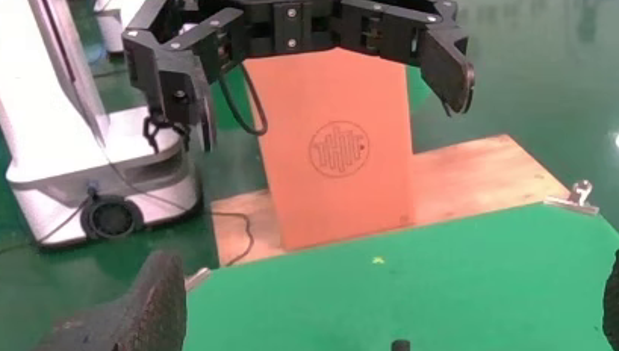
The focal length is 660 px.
The scene depth at pixel x=5, y=245 is 6.9 feet.
The vector from pixel x=5, y=245 to pixel x=350, y=130 has a length of 4.1 feet.
Pixel x=351, y=153 sits 4.9 feet from the camera.
The straight-line distance between pixel x=351, y=153 and pixel x=177, y=221 is 2.7 feet.
From the viewpoint of this photo, pixel x=350, y=130 is 4.8 feet away.
From the lens, pixel x=471, y=312 is about 2.3 feet away.
